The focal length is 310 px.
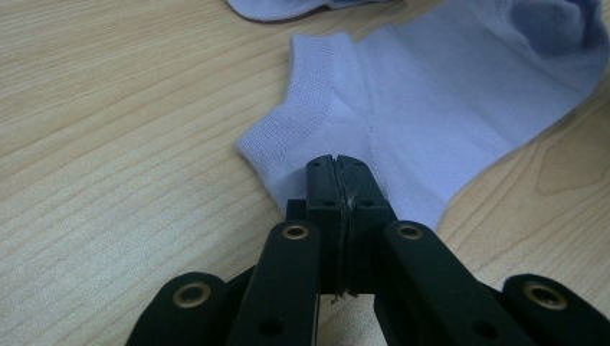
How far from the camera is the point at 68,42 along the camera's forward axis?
0.435 ft

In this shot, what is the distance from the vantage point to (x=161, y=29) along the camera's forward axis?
142 mm

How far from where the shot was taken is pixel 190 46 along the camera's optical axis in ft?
0.456

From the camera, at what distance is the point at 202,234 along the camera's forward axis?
10.1 cm

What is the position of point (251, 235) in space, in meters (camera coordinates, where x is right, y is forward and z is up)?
(-0.017, 0.103, -0.021)

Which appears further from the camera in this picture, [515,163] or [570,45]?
[570,45]

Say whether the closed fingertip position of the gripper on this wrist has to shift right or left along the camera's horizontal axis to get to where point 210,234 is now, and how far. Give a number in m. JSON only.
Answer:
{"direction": "left", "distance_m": 0.041}

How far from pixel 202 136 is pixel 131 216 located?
1.47 inches

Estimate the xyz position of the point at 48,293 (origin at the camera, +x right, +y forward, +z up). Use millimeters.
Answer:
(-73, 89, -35)

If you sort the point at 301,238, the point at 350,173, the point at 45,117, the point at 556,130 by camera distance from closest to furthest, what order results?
the point at 301,238
the point at 350,173
the point at 45,117
the point at 556,130

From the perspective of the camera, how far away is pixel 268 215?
104 mm

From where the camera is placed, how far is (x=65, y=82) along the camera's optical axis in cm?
12.3

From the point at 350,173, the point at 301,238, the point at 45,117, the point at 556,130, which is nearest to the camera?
the point at 301,238

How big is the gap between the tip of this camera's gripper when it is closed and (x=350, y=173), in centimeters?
2.4

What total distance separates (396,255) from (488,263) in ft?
0.216

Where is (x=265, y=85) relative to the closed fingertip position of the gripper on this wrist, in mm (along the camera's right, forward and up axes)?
(-27, 21, 44)

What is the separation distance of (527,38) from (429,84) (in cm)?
6.9

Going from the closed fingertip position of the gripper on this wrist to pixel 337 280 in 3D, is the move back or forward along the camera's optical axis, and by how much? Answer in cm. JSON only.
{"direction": "back", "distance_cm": 3.8}

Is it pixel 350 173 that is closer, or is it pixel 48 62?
pixel 350 173

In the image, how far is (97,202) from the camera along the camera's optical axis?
0.336 ft

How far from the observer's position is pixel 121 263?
0.095 m

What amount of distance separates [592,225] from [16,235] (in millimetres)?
201

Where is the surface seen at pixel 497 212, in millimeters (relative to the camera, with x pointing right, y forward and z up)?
(73, 117, -15)

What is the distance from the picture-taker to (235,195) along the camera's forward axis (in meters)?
0.109

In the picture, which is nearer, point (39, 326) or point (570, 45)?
point (39, 326)

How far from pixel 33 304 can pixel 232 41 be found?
0.121 metres
